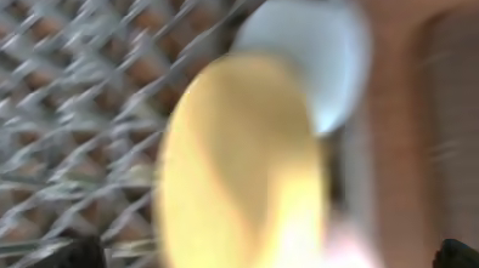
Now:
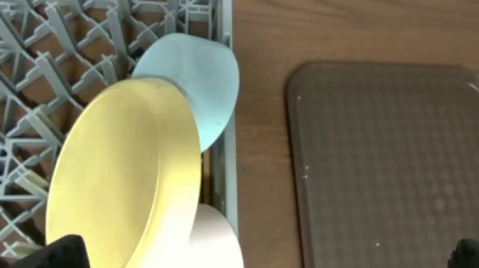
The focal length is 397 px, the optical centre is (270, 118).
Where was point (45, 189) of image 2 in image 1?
[154, 179]
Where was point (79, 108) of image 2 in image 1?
[182, 88]
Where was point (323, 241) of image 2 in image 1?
[469, 237]
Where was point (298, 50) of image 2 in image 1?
out of view
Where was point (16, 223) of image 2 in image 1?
[131, 209]
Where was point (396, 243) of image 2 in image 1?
out of view
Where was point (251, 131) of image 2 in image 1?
[373, 103]
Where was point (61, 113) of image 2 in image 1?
[165, 92]
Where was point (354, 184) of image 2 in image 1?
out of view
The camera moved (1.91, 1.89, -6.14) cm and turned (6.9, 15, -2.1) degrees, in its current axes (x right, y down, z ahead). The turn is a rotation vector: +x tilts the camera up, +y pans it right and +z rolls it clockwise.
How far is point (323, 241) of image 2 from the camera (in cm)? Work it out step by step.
In image 1: (469, 237)
Lens distortion: small
Without the rotation = (469, 237) rotated by (-6.9, -15, 2.1) degrees = (352, 283)
Disparity in y = 283 − 241 = 42 px
Pixels from centre = 283 − 118 = 165 px
Depth = (focal length × move down − pixels from centre × move ahead) / disparity = (397 × 1.89 − 165 × (-6.14)) / 42 = (750.33 − (-1013.1)) / 42 = 1763.43 / 42 = 42.0 cm
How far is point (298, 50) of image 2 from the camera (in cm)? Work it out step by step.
In image 1: out of view, so can't triangulate
Depth by eye ≈ 50.7 cm
